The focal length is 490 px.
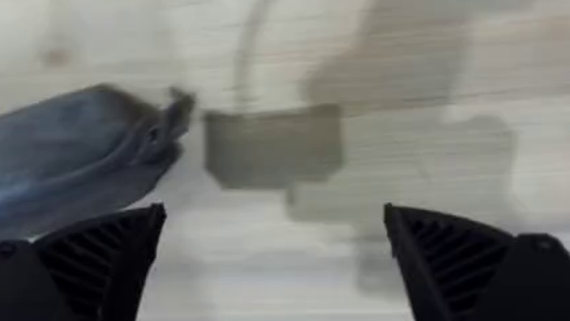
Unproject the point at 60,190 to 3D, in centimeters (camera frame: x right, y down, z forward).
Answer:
(-12.2, 1.6, 26.2)

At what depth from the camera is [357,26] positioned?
11.81 inches

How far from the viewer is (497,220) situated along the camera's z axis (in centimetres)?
32.5

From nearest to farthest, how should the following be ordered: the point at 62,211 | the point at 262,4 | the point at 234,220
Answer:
the point at 62,211 → the point at 262,4 → the point at 234,220

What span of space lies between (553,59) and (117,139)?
10.21 inches

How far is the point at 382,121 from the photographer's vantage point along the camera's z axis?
1.029 ft

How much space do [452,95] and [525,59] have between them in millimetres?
45

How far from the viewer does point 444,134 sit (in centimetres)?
31.3

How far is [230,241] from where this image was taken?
0.346m

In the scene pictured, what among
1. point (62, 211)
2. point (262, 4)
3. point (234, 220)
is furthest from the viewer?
point (234, 220)

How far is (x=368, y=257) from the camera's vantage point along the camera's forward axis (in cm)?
34.0

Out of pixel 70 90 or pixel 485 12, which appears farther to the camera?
pixel 70 90

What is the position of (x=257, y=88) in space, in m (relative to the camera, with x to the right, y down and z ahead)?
(-0.018, -0.046, 0.315)

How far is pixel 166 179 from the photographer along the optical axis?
1.104ft

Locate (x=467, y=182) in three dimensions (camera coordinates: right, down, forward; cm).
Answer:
(11.8, 1.4, 32.0)

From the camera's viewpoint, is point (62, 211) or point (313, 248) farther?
point (313, 248)

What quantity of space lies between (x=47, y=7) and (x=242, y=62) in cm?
13.0

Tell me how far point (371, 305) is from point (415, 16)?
0.647ft

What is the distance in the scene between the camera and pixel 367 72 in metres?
0.307

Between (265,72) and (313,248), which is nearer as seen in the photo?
(265,72)

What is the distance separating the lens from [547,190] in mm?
317

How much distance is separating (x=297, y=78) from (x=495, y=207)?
154 mm
